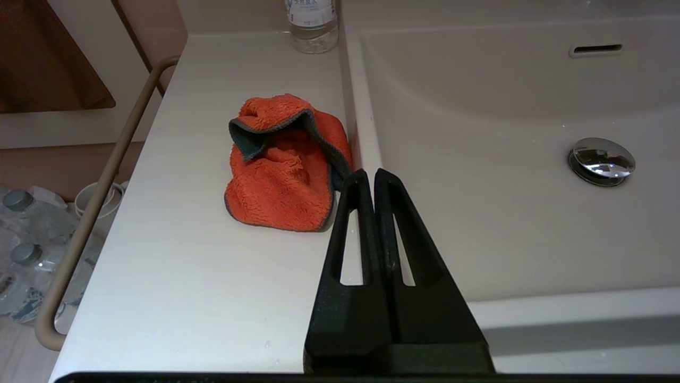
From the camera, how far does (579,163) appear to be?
0.407 m

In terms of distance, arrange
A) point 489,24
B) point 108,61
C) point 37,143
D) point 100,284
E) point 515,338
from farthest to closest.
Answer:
point 37,143, point 108,61, point 489,24, point 100,284, point 515,338

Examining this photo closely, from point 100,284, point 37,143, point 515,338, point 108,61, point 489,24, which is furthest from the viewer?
point 37,143

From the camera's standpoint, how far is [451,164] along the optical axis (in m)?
0.401

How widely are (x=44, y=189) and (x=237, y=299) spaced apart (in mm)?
845

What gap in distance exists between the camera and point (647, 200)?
38.3 centimetres

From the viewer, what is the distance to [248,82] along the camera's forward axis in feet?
1.412

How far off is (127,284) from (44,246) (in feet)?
1.473

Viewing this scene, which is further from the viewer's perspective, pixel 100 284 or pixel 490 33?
pixel 490 33

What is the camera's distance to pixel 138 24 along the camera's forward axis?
1.654 ft

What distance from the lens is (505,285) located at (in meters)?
0.314

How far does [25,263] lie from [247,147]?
19.47 inches

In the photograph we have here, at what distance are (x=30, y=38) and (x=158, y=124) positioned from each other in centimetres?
26.2

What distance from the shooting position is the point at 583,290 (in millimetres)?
314

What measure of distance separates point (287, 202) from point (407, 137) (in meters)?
0.185

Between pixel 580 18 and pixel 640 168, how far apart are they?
0.192 m

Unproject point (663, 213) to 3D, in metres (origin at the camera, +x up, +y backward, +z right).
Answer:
(-0.016, -0.371, 0.354)

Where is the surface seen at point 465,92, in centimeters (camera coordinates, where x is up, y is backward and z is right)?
(13.3, -43.4, 16.1)

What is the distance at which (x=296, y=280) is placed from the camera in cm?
26.6

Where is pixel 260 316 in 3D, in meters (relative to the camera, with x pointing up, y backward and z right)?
(-0.085, -0.250, -0.056)

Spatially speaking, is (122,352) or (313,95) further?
(313,95)

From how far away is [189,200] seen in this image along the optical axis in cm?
31.4
